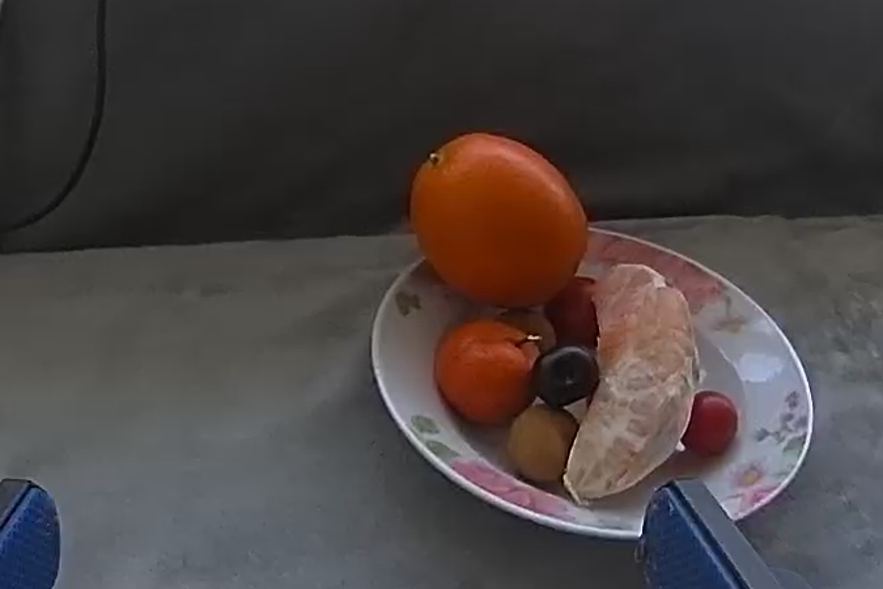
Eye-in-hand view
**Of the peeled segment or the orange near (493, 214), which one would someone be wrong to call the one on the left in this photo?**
The peeled segment

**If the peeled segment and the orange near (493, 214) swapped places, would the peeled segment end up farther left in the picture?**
Yes

